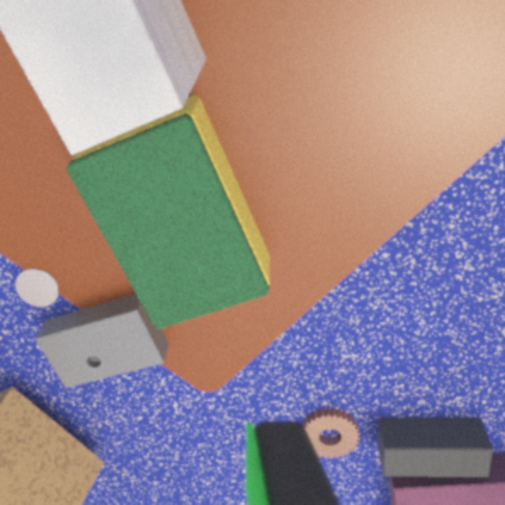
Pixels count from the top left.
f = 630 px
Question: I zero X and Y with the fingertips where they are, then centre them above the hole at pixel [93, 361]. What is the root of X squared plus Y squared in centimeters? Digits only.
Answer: 15

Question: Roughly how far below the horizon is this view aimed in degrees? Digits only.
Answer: 62

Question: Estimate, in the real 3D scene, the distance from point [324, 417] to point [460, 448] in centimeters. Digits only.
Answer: 7

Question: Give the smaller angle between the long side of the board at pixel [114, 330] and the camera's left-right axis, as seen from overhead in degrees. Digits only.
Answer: 19

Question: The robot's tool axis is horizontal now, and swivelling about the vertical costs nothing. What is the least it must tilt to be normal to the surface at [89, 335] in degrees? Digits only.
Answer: 90

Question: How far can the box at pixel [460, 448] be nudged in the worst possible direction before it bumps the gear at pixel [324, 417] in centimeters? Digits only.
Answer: 1

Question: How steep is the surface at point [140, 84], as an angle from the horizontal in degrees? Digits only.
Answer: 0

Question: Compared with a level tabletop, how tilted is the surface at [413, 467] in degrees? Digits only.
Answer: 0

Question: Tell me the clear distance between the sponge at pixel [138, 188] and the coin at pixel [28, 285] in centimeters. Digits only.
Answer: 5

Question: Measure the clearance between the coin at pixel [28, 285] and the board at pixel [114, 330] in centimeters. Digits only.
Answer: 1

